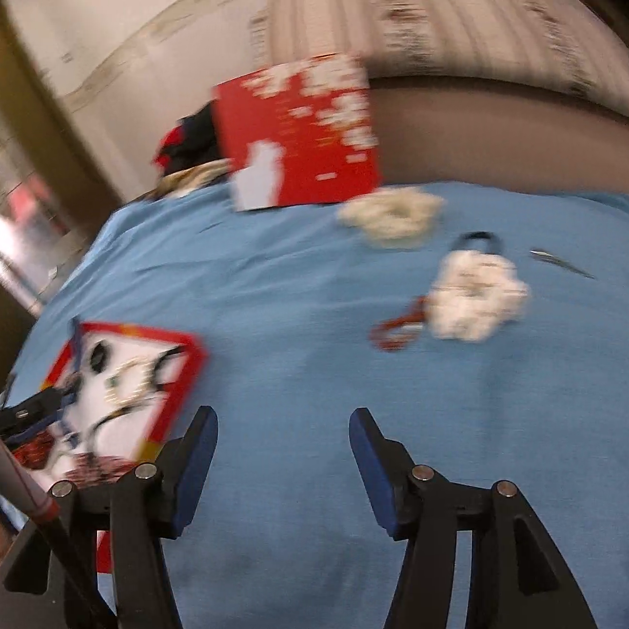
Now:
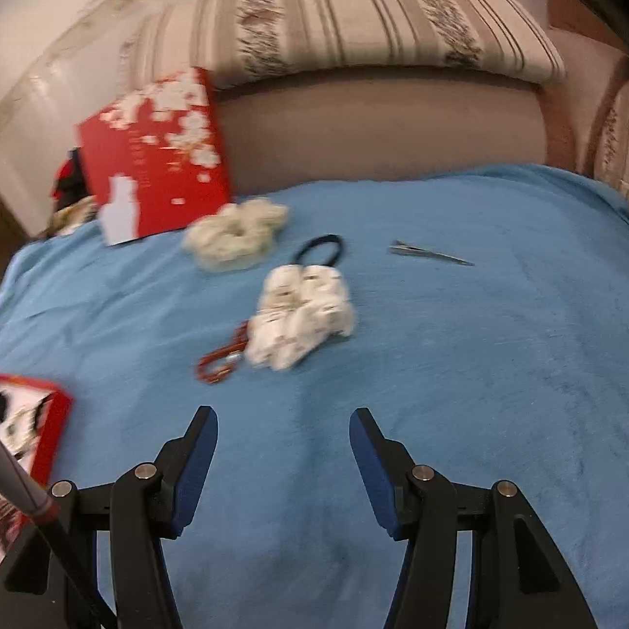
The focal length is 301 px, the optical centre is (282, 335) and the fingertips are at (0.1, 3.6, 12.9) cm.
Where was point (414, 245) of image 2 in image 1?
[549, 253]
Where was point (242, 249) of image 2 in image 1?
[407, 230]
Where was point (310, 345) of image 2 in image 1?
[498, 323]
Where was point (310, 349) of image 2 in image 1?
[499, 326]
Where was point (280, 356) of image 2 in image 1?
[475, 329]
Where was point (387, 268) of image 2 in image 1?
[526, 270]
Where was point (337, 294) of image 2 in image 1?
[520, 281]
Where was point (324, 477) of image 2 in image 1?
[508, 443]
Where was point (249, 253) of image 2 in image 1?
[411, 236]
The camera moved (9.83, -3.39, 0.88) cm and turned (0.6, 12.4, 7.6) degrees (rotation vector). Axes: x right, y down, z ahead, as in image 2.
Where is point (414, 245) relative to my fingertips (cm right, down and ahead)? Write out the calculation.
Same point in image 1: (549, 253)
Lens distortion: too large to triangulate
Depth ~ 28.0 cm
Right of the camera ~ 13.6 cm
Down from the camera ~ -9.4 cm
From the fingertips = (right, down, depth) - fingertips = (13.6, -9.4, 28.0) - (0.1, 3.6, 12.9) = (13.5, -13.0, 15.1) cm
Would closing now pinch that exact spot? no
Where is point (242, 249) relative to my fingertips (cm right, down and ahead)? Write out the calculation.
Same point in image 1: (407, 230)
Lens distortion: too large to triangulate
Depth ~ 31.4 cm
Right of the camera ~ -4.3 cm
Down from the camera ~ -9.4 cm
From the fingertips = (right, down, depth) - fingertips = (-4.3, -9.4, 31.4) - (0.1, 3.6, 12.9) = (-4.4, -13.0, 18.5) cm
Would closing now pinch that exact spot? no
